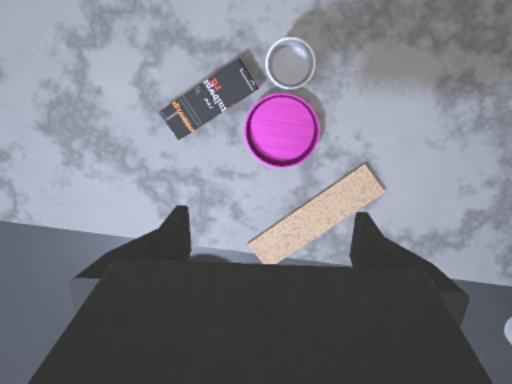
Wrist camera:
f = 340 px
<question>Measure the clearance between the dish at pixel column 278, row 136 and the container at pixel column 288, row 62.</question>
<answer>Approx. 0.4 cm</answer>
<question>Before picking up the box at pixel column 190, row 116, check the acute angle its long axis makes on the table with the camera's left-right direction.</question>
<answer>Approx. 33°</answer>
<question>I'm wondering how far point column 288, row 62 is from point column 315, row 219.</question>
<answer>Approx. 12.2 cm</answer>
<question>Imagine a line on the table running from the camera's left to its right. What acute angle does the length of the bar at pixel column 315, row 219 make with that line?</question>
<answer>Approx. 38°</answer>
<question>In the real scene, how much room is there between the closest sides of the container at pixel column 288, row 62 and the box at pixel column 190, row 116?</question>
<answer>Approx. 1.3 cm</answer>
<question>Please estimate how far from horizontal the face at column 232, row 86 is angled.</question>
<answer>Approx. 0°</answer>
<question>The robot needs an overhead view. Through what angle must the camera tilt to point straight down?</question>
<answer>Approx. 20°</answer>
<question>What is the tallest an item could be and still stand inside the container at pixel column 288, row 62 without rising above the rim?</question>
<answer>Approx. 3.7 cm</answer>
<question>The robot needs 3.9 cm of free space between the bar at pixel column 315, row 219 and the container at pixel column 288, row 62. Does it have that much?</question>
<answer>Yes</answer>
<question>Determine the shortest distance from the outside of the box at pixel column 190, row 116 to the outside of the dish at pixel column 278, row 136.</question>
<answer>Approx. 0.7 cm</answer>
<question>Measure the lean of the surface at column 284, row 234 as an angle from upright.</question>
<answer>Approx. 90°</answer>
